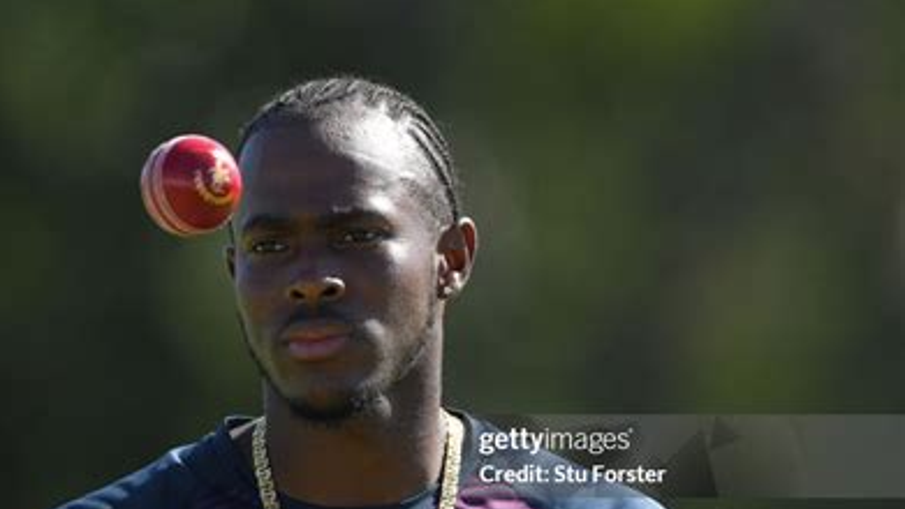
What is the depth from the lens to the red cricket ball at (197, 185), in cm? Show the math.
Opposite edges: (139, 183), (242, 183)
Physical size across the line of sight: about 19.9 cm
Size in the image = 242 - 139 = 103 px
Focal length: about 4110 px
Distance = focal length * physical size / size in the image = 4110 * 19.9 / 103 = 794.1 cm
